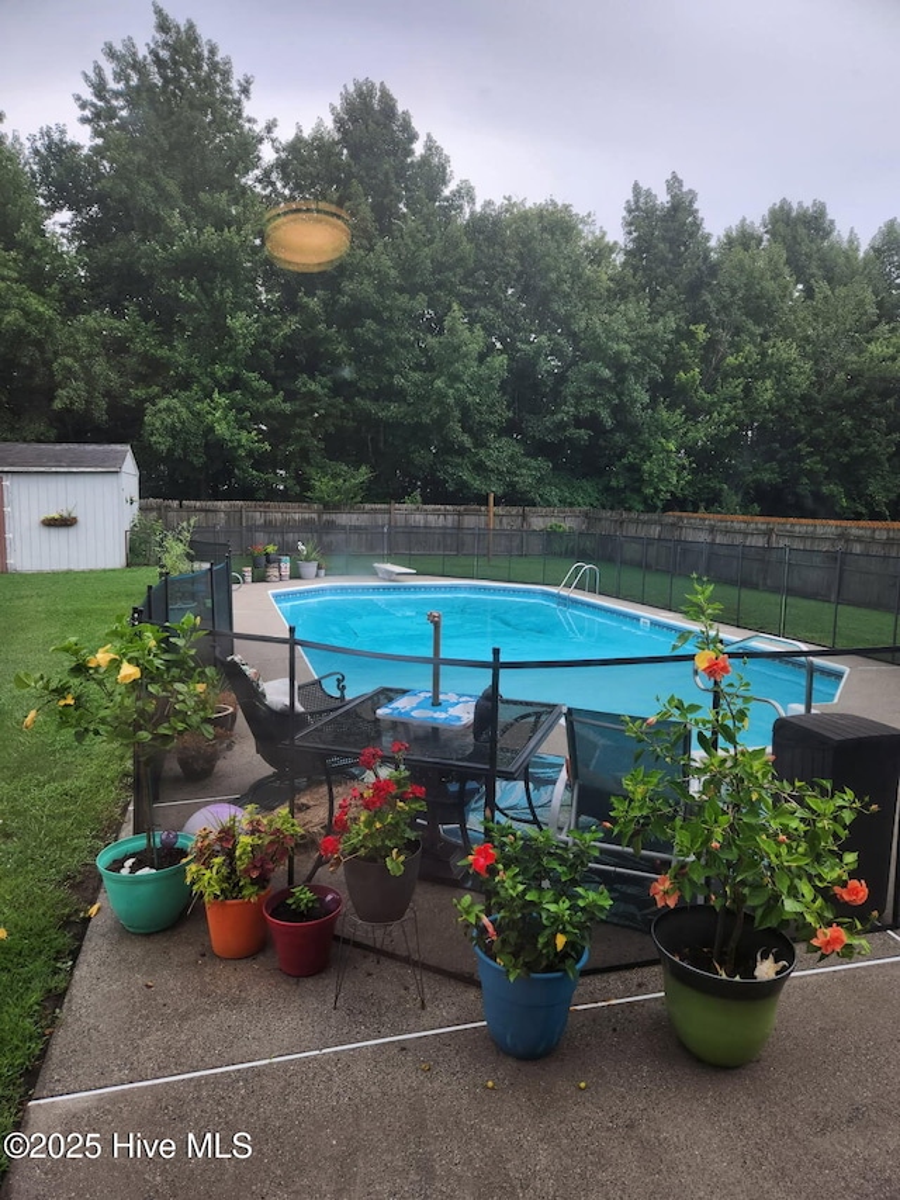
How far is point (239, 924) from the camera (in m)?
2.707
